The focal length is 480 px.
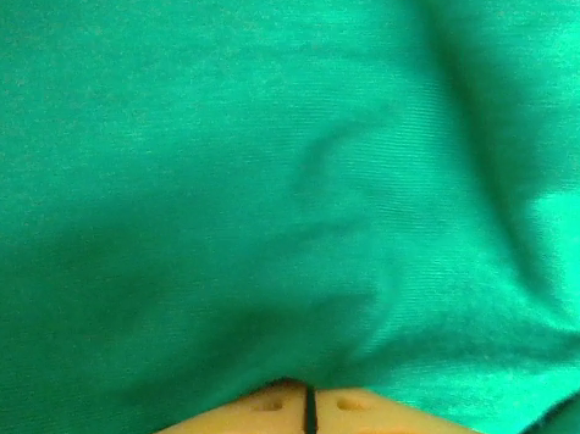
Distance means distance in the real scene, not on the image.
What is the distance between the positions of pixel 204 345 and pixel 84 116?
4.8cm

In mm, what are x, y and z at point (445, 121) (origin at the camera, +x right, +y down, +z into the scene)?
(30, -18, 91)

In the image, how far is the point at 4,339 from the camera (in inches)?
3.35

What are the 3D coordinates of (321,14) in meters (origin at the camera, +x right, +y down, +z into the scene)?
(0.006, -0.038, 0.090)

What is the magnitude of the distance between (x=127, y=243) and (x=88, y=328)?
0.017 meters

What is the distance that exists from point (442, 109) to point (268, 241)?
0.137 feet

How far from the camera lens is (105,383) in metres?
0.086

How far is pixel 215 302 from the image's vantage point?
0.088m

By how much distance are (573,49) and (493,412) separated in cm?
6.8

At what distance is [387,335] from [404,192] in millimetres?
27

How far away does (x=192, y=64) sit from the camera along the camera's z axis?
0.289 feet

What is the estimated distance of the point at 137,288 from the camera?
0.087 m

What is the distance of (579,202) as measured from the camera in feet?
0.280

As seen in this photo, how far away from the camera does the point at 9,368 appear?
0.277 ft

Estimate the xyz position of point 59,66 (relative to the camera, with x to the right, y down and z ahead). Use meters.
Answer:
(-0.042, -0.027, 0.087)

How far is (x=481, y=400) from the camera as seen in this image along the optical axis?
0.087 metres

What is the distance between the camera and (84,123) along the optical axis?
3.46 inches

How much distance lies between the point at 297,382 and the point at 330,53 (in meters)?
0.062
